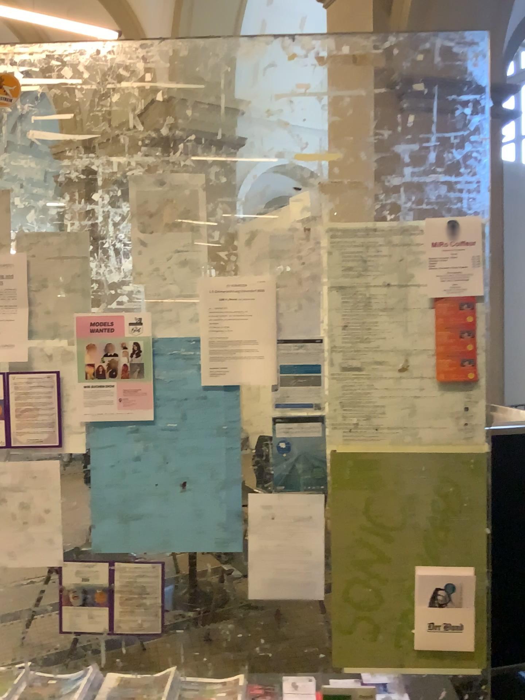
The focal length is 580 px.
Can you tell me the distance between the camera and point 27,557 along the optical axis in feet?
5.45

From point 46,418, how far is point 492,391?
4.11ft

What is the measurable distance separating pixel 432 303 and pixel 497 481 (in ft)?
3.93

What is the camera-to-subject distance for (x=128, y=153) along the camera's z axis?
5.24 feet

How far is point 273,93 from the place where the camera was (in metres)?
1.58

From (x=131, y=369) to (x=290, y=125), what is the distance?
2.61 feet

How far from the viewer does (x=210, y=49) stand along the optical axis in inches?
62.2

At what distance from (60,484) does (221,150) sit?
1036mm

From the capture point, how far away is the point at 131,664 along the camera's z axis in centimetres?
226

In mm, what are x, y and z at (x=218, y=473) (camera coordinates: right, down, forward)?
(-119, 367, 1624)

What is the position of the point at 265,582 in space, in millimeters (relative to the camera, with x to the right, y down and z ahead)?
(11, 676, 1630)

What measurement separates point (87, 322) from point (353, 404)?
765 millimetres

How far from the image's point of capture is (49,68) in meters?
1.59

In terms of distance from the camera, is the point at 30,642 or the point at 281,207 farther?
the point at 30,642

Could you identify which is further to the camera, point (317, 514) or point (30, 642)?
point (30, 642)

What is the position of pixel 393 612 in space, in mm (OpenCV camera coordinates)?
(368, 750, 1608)

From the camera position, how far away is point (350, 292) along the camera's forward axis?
1.59 metres

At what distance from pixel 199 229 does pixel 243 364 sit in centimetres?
39

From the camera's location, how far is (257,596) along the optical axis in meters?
1.62

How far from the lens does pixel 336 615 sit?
63.8 inches
